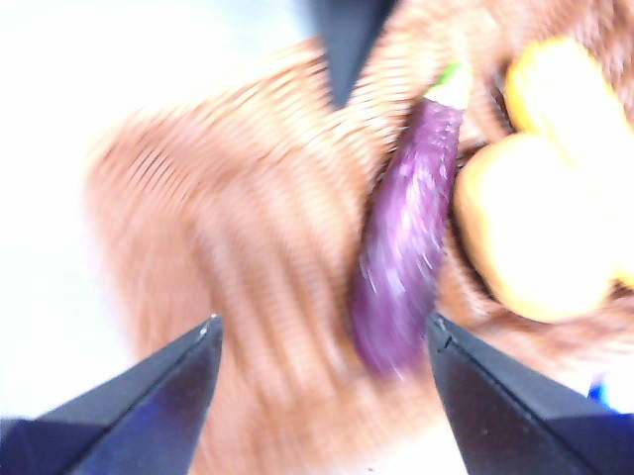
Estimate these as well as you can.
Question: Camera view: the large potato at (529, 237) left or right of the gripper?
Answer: right

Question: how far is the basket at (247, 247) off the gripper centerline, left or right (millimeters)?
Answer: left by 40 mm

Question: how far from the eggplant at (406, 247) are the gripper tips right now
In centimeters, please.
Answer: 8.7 cm

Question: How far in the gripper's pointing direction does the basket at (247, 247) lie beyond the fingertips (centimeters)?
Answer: 10.0 cm

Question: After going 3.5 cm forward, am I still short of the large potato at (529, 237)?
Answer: yep

